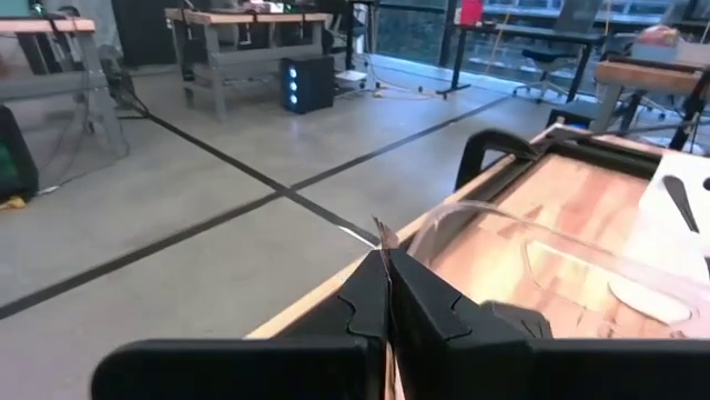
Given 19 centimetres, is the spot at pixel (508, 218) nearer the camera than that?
Nope.
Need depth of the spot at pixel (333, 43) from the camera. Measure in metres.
4.462
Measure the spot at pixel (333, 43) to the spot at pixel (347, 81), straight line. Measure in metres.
0.647
